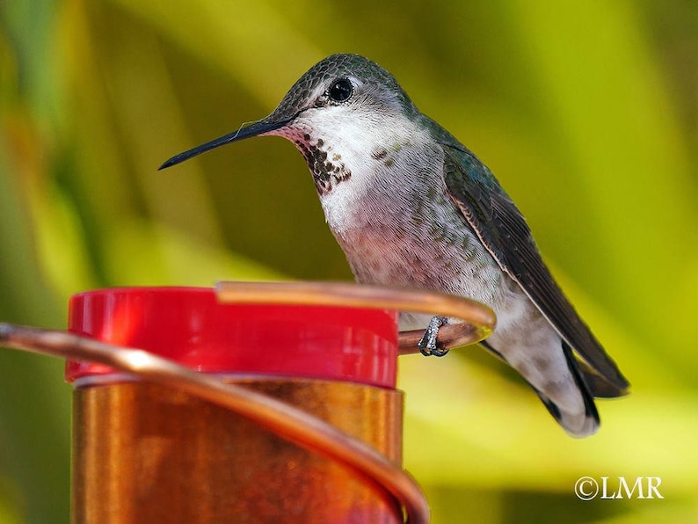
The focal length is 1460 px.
Seen from the camera, the hummingbird lies at a depth of 201 mm.
